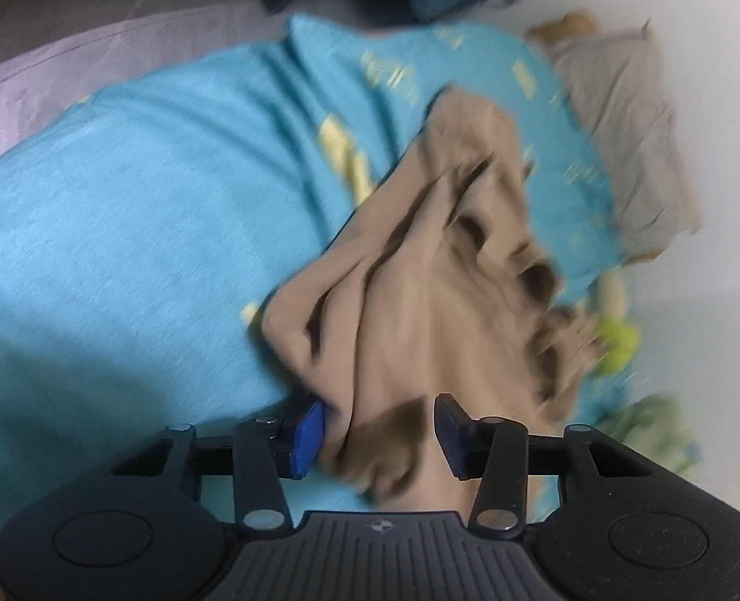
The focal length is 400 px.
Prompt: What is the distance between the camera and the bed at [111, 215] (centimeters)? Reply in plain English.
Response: It's 13.2 cm away.

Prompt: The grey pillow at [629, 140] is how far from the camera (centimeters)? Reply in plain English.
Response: 85.3 cm or so.

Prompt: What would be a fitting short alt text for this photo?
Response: Robot gripper above rumpled fabric on a bed

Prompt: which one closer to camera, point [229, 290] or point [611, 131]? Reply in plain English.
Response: The closer one is point [229, 290].

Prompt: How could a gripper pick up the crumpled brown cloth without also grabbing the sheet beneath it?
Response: Pinch a raised fold of the brown cloth and lift it gently.

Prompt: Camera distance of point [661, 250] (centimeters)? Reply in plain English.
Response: It's roughly 104.0 cm from the lens.

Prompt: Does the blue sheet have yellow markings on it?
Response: Yes, it has yellow markings.

